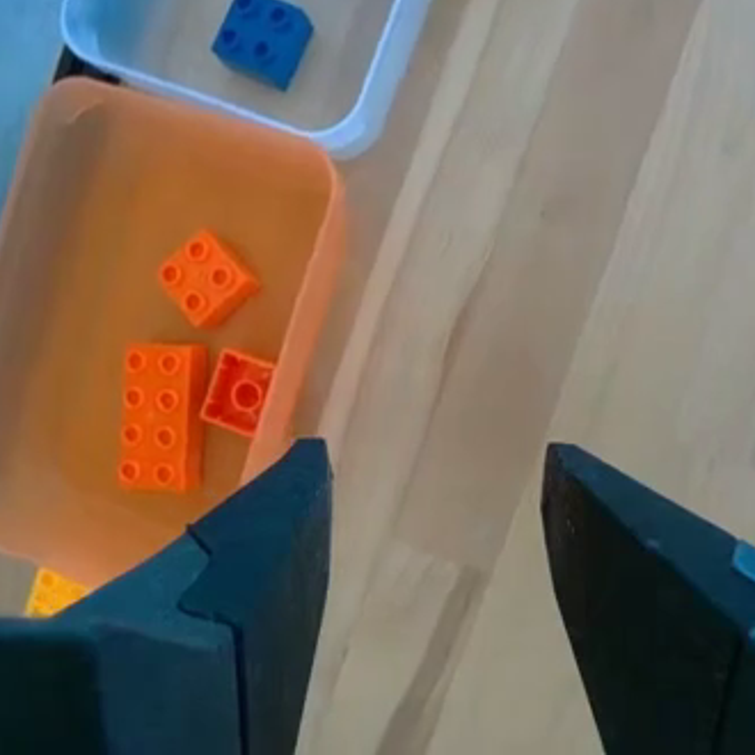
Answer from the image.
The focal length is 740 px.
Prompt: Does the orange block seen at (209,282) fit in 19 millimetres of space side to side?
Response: No

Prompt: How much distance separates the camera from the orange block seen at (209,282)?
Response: Around 32.0 centimetres

